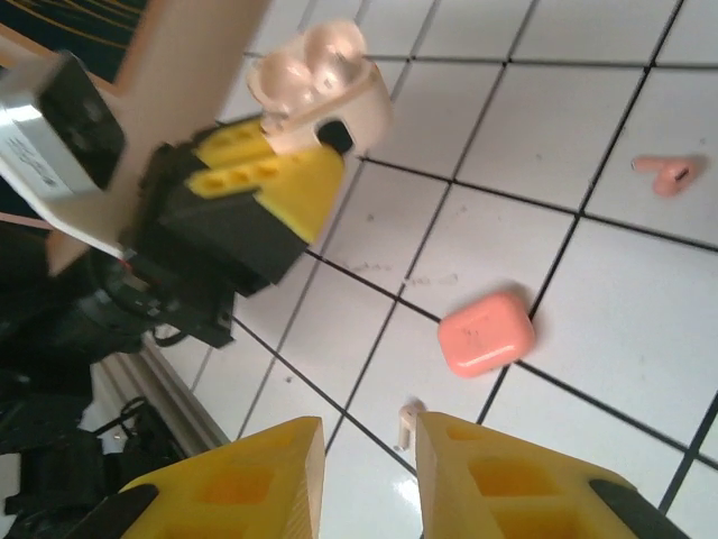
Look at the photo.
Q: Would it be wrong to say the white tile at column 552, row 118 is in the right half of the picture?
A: No.
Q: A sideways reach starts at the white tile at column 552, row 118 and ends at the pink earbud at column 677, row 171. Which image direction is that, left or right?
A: Right.
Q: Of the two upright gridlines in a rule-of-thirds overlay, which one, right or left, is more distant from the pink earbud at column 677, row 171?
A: Left.
